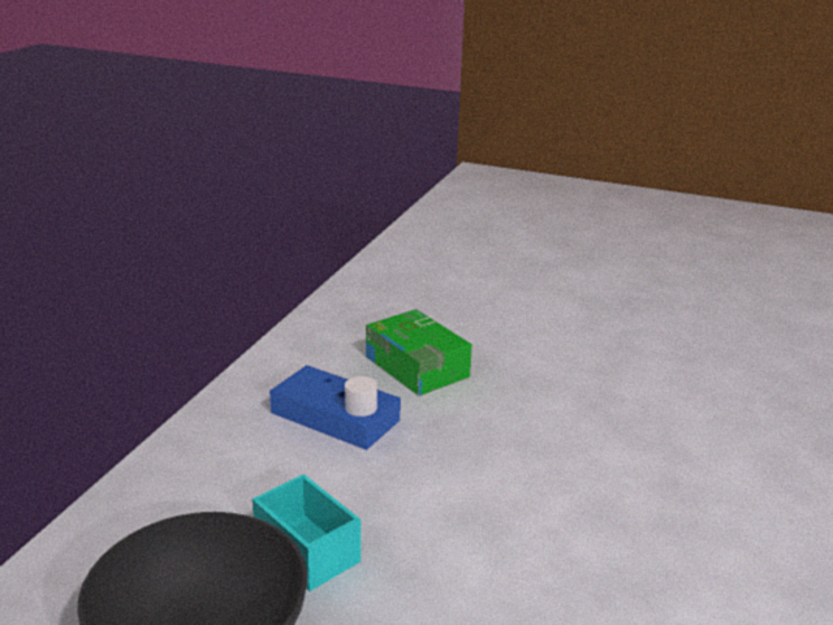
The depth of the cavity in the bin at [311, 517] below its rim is 43 millimeters.
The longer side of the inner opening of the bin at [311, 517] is 74 millimeters.
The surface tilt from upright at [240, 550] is 33 deg.
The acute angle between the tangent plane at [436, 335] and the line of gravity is 90 deg.
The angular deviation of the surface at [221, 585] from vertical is 57 deg.
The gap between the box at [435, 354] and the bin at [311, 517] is 230 millimeters.
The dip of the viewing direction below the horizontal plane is 27 deg.
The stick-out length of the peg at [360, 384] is 28 millimeters.
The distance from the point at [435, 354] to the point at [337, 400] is 128 millimeters.
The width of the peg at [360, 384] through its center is 32 millimeters.
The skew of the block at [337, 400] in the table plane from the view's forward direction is 60 deg.
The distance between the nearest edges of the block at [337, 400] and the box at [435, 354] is 51 millimeters.
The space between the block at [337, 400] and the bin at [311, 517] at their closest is 114 millimeters.
